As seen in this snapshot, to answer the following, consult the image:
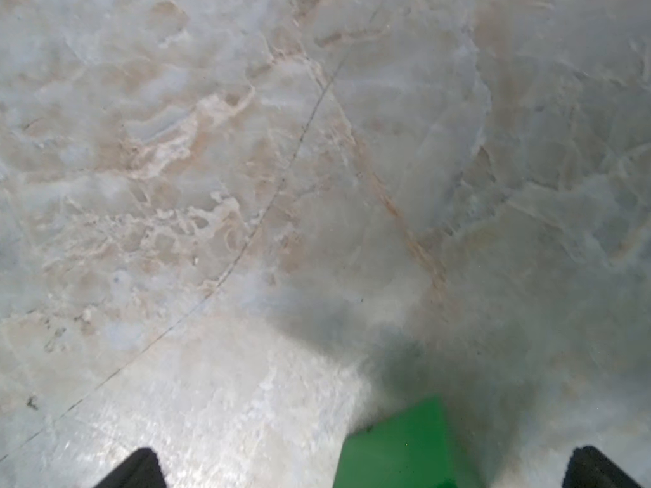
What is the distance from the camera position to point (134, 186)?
0.450ft

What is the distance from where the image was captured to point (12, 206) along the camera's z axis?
14.4 cm

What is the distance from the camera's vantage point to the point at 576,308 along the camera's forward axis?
11.9 centimetres

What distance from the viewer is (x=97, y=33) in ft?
0.443

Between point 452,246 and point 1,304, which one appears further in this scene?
point 1,304

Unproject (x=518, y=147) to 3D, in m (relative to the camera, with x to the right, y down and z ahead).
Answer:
(0.056, -0.026, 0.118)

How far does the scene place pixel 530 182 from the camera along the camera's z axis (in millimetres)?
118

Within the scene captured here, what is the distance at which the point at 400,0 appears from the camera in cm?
12.0

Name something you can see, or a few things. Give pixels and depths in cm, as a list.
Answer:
- dark green brick (407, 485): 9.5 cm

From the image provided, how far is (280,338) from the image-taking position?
0.438ft

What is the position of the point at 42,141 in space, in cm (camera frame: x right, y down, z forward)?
(-8.9, -3.0, 14.1)

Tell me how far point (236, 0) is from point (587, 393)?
0.149 metres

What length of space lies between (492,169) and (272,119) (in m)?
0.066

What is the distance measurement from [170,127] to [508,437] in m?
0.134

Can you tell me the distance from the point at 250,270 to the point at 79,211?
5.8 centimetres

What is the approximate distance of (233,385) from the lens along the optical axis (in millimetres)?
137
